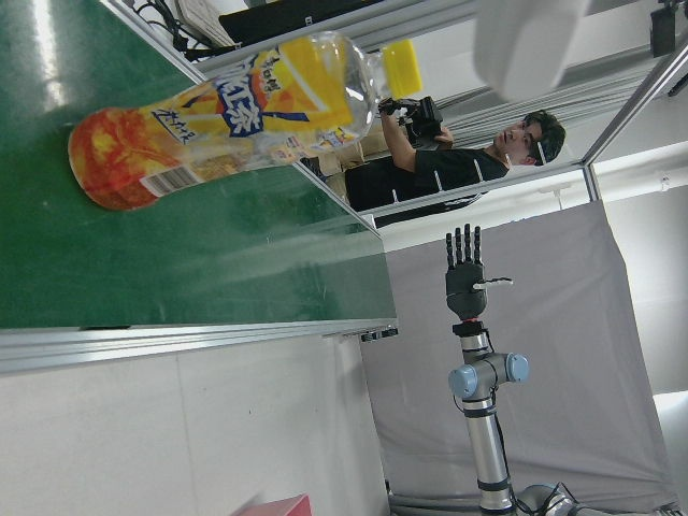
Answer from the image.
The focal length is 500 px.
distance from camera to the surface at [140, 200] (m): 0.328
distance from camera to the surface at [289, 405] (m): 1.097
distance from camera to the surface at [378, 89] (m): 0.303
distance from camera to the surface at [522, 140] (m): 2.047
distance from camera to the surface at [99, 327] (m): 0.308
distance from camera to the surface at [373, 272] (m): 1.343
